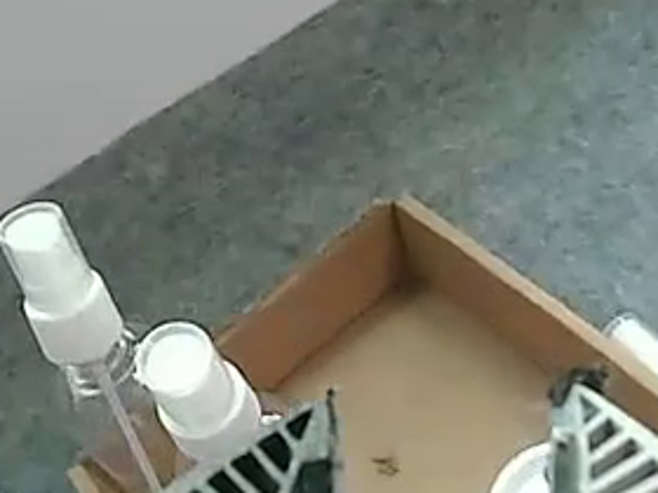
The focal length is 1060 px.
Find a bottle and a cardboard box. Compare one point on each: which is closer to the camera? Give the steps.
Bottle: pixel (74, 320), depth ≈ 28.0 cm
Cardboard box: pixel (440, 348), depth ≈ 39.4 cm
Depths: 28.0 < 39.4
Closer to the camera: bottle
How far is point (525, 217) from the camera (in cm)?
42.1
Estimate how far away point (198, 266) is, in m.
0.449
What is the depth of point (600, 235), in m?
0.407
